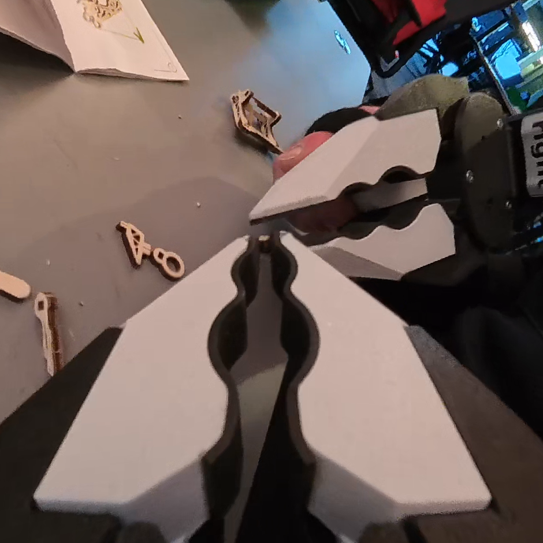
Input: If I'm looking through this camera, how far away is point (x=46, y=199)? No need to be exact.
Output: 18 centimetres.
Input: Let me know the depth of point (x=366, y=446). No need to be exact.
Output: Close to 7 centimetres.
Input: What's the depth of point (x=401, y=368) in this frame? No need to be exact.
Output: Somewhere near 8 centimetres.
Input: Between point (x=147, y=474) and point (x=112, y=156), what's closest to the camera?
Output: Point (x=147, y=474), it seems.
